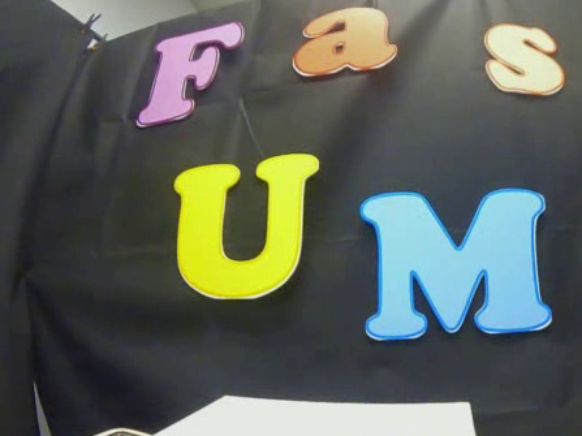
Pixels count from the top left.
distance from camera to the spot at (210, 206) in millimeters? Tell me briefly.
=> Approximately 878 millimetres.
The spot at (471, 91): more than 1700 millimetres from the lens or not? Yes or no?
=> no
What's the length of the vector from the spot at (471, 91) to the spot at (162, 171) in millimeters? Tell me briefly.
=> Around 707 millimetres.
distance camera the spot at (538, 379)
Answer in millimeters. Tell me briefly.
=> Depth: 606 millimetres.
